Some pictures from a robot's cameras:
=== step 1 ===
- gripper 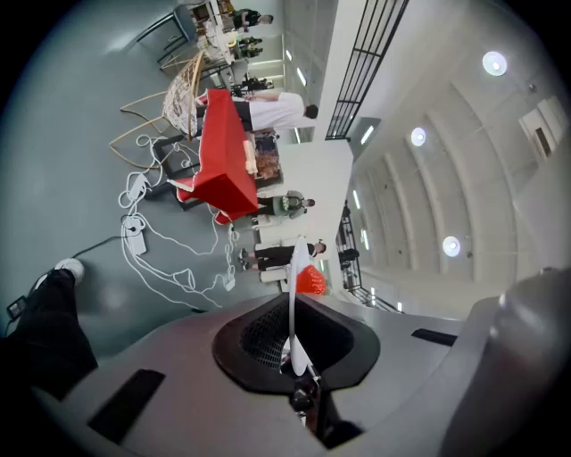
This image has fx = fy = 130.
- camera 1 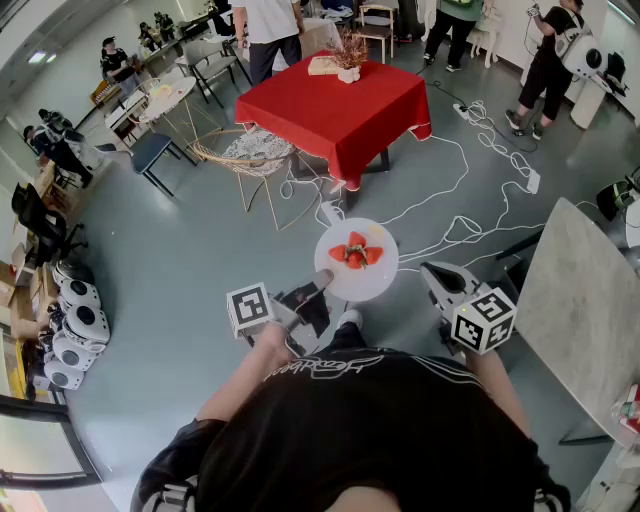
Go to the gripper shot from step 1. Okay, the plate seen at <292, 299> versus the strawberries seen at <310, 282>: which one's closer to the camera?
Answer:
the plate
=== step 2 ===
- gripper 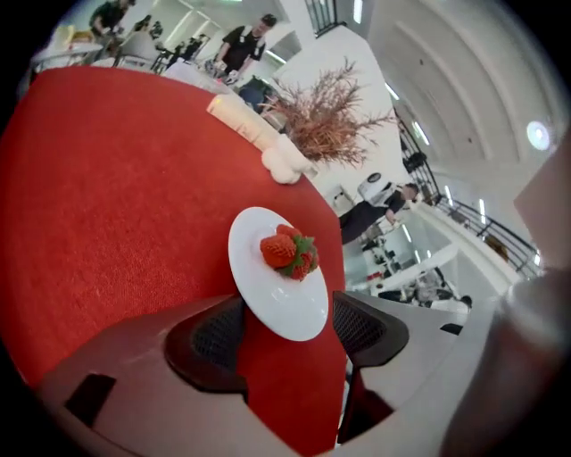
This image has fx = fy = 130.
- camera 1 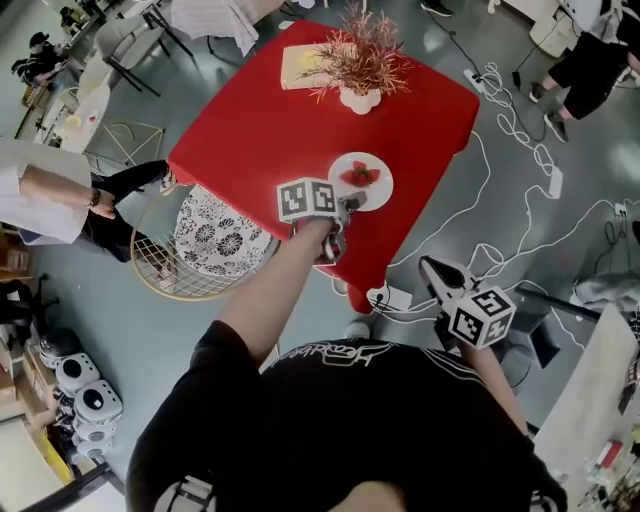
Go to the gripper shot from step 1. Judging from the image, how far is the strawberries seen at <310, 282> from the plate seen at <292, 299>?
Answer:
Close to 0.03 m.
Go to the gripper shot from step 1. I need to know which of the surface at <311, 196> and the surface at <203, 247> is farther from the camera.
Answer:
The surface at <311, 196> lies farther out.
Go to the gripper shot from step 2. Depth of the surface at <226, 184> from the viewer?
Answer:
Its depth is about 0.16 m.
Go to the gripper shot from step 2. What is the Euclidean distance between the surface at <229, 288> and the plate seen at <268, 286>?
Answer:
Roughly 0.03 m in a straight line.
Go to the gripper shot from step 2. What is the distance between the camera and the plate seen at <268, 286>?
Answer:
Its depth is about 0.11 m.
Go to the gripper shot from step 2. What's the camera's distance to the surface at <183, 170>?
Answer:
It's roughly 0.12 m from the lens.
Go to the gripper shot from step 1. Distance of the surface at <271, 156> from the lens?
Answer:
About 0.93 m.
